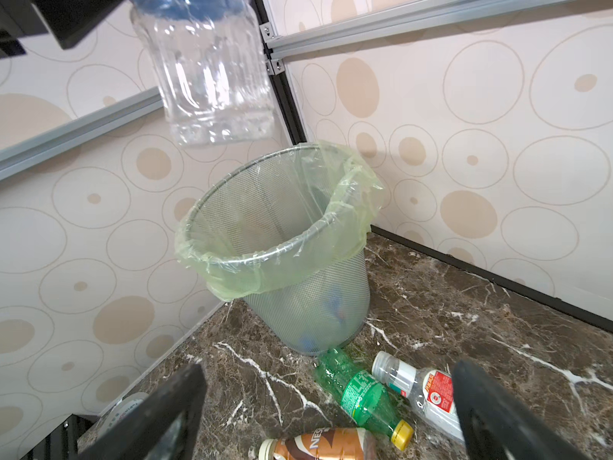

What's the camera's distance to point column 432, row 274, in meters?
0.520
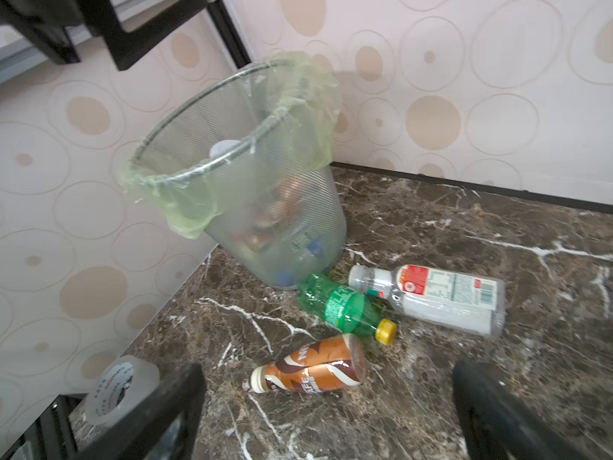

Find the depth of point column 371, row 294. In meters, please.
0.382
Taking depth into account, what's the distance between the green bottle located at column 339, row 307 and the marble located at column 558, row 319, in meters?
0.277
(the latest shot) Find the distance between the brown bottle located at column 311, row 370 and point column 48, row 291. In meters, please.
0.507
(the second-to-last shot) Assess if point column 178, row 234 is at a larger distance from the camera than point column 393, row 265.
No
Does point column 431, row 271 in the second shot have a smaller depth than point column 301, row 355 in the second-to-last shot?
Yes
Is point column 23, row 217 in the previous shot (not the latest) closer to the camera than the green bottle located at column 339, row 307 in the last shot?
No
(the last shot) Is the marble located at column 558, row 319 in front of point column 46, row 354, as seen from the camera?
Yes
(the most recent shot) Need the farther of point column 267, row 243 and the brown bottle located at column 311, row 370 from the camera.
point column 267, row 243
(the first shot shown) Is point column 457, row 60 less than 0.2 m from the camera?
No
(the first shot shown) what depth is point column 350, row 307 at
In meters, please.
0.428
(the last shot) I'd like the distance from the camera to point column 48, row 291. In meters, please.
0.505
